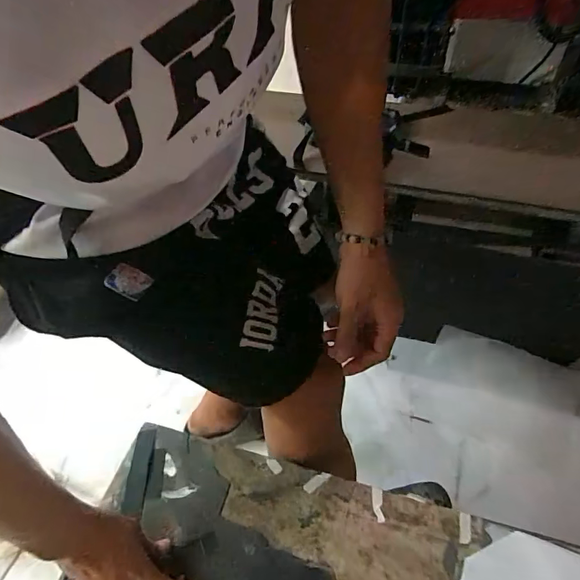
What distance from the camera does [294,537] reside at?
0.501 m

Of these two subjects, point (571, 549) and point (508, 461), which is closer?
point (571, 549)

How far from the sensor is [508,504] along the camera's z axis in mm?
868

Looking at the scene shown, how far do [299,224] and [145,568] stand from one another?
1.493ft

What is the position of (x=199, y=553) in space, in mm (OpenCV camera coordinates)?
(-106, 311, 494)

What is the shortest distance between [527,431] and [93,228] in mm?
983

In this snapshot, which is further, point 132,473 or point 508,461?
point 508,461

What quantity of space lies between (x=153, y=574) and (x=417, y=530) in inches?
11.72

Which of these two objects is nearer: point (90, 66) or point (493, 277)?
point (90, 66)

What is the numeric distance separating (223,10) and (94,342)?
1022 mm

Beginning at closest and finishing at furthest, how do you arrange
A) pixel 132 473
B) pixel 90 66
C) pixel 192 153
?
pixel 90 66, pixel 192 153, pixel 132 473

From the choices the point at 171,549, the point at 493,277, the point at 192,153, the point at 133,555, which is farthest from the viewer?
the point at 493,277

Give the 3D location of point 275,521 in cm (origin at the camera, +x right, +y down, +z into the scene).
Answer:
(-1.8, 28.3, 51.3)

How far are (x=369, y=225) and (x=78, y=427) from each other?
2.910 ft

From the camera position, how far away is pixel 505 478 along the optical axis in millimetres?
902

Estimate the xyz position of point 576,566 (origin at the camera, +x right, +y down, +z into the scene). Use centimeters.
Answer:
(31.4, 30.3, 45.9)

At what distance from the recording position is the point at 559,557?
0.468 m

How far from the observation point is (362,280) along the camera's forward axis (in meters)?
0.416

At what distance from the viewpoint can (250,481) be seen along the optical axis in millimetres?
541

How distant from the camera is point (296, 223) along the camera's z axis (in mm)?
607

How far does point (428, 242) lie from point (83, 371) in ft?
2.902

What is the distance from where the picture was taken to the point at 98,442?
0.979m

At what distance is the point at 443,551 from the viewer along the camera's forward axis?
0.478 m
